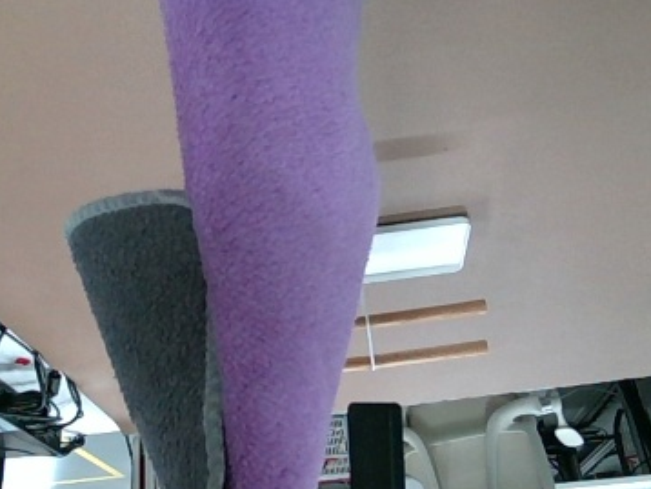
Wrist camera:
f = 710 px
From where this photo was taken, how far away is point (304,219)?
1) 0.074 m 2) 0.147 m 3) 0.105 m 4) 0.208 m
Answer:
2) 0.147 m
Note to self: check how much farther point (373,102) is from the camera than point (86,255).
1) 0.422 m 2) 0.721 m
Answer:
1) 0.422 m
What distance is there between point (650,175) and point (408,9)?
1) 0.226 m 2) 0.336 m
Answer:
2) 0.336 m
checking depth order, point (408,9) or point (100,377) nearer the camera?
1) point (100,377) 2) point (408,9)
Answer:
2) point (408,9)
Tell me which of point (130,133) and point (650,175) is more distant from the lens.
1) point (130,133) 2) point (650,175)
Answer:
2) point (650,175)
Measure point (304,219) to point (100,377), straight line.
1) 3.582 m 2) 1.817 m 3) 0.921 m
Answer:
3) 0.921 m
